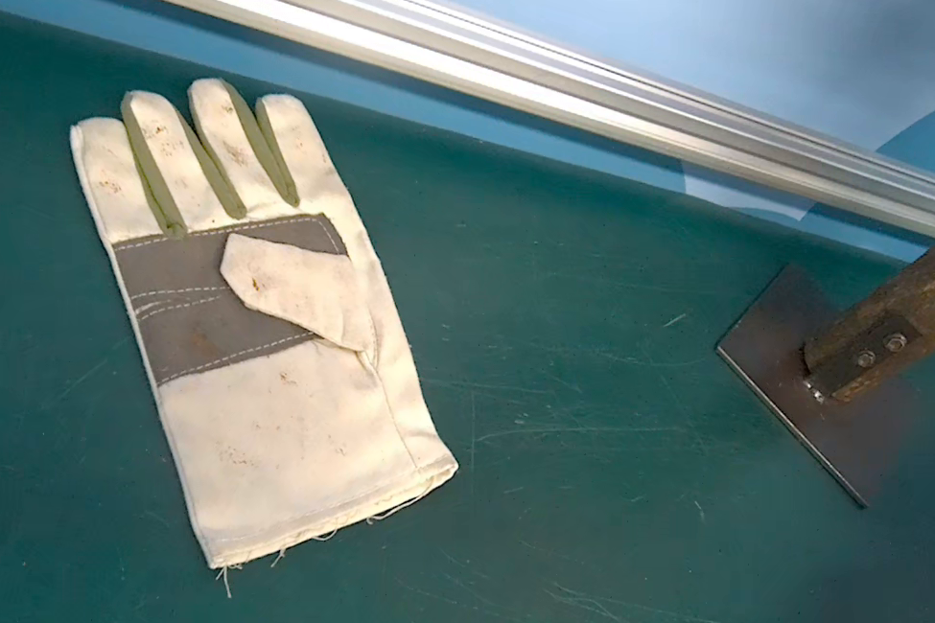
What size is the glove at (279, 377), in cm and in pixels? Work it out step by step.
True size ≈ 22.5 cm
Edge pixels: (183, 119), (336, 527)
Apparent size = sqrt((336 - 183)^2 + (527 - 119)^2) = 436 px
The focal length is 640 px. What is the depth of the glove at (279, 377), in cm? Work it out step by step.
Depth = focal length * true size / apparent size = 640 * 22.5 / 436 = 33.0 cm
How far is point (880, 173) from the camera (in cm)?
46.5
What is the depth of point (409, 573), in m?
0.30
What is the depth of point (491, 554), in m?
0.32
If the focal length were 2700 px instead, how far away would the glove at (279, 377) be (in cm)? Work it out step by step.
Depth = focal length * true size / apparent size = 2700 * 22.5 / 436 = 139.3 cm
